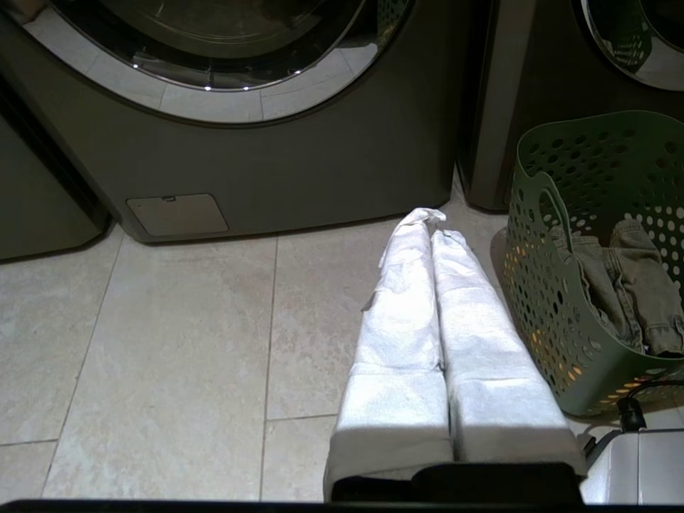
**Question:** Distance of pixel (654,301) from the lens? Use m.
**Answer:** 0.628 m.

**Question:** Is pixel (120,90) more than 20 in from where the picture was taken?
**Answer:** Yes.

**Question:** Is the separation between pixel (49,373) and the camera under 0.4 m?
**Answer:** No.

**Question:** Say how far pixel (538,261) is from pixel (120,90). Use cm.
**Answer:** 60.2 cm.

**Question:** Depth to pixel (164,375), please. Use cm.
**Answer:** 79.1 cm.

